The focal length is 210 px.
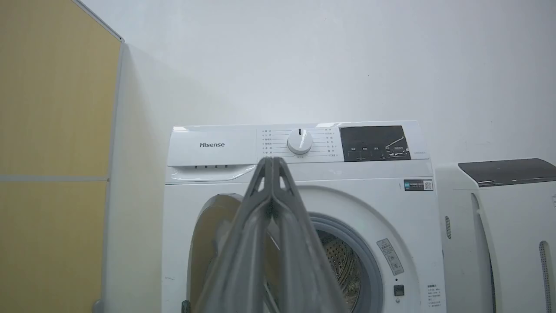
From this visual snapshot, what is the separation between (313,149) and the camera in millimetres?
487

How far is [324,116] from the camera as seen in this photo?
3.109 feet

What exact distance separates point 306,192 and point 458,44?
3.633 ft

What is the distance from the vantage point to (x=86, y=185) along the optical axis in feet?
2.78

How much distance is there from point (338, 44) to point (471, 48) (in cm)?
63.6

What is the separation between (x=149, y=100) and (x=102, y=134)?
0.25 meters

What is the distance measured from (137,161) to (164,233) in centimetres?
67.0

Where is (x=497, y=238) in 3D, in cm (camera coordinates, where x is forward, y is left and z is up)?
(58.9, -65.9, -25.8)

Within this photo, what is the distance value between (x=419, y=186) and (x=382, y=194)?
8.7 cm

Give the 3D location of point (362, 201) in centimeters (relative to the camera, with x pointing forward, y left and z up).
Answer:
(45.6, -18.9, -11.0)

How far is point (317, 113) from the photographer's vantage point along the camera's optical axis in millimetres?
952

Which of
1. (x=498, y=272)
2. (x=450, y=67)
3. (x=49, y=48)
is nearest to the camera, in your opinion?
(x=498, y=272)

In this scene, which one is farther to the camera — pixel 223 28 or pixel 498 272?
pixel 223 28

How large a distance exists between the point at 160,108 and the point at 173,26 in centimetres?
42.4

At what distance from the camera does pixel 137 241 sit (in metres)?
0.93

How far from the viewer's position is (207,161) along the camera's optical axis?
47.4 cm

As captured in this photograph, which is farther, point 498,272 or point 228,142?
point 498,272

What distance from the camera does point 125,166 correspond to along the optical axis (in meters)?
0.96

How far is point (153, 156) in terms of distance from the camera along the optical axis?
96.1cm

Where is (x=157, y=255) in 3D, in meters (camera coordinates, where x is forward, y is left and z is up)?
(0.907, 0.511, -0.455)

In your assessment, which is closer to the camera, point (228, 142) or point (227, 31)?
point (228, 142)

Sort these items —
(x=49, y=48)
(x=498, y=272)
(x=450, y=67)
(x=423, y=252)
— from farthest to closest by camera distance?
1. (x=450, y=67)
2. (x=49, y=48)
3. (x=498, y=272)
4. (x=423, y=252)

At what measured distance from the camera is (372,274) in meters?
0.45
